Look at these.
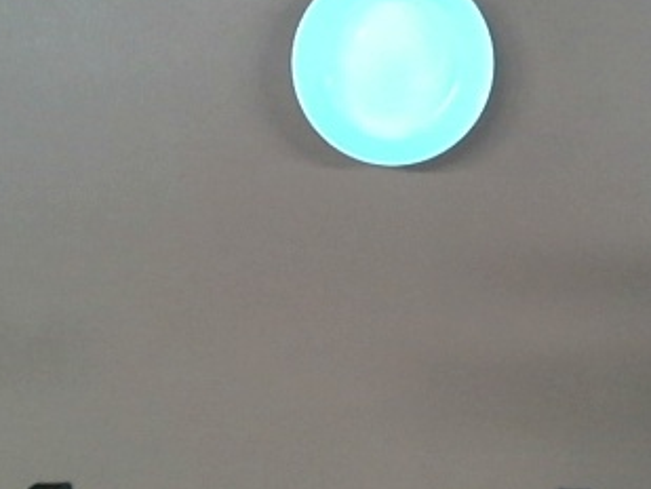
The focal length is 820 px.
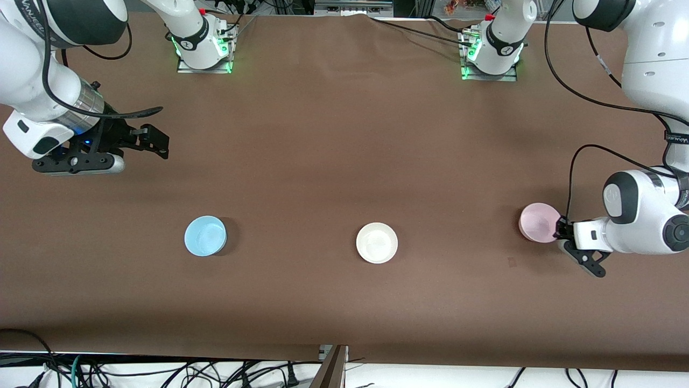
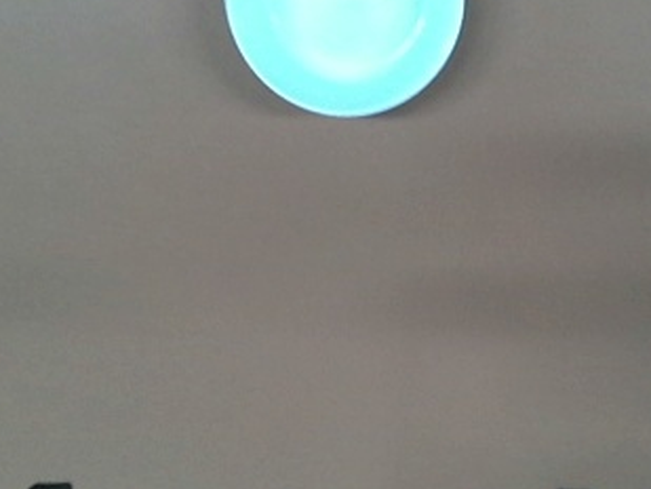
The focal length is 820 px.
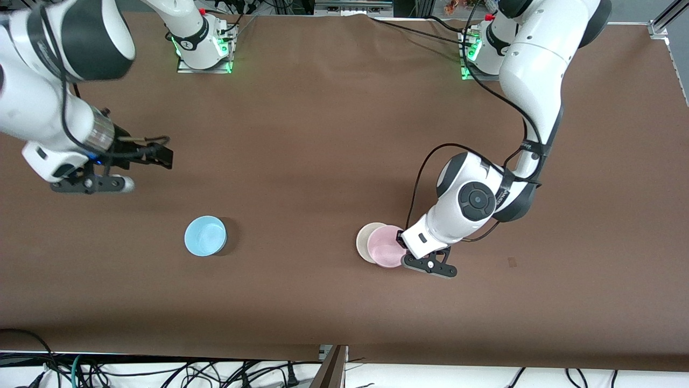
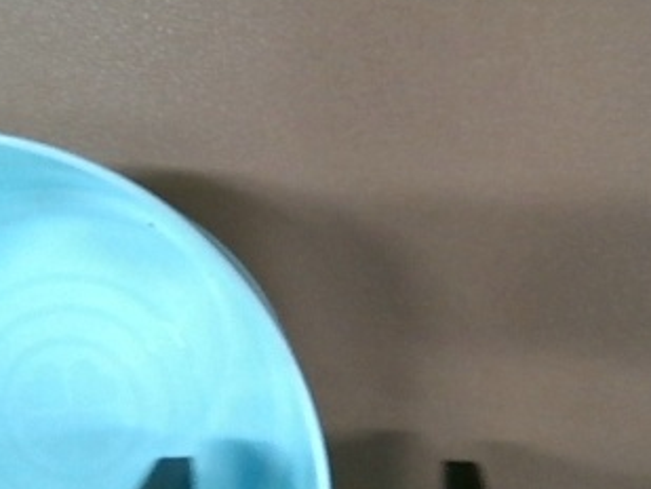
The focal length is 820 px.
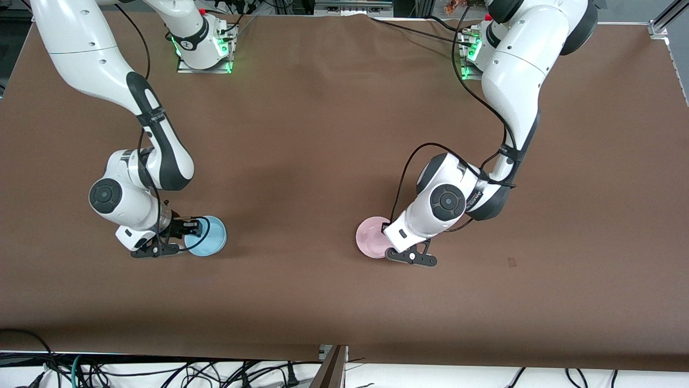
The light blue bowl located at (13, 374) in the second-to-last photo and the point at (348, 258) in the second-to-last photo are 7 cm apart.
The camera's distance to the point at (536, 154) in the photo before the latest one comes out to 16 cm.
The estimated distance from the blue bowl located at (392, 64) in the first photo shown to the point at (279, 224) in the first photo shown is 13 cm.
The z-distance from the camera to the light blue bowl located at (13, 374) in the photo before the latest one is 17 cm.
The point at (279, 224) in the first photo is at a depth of 55 cm.
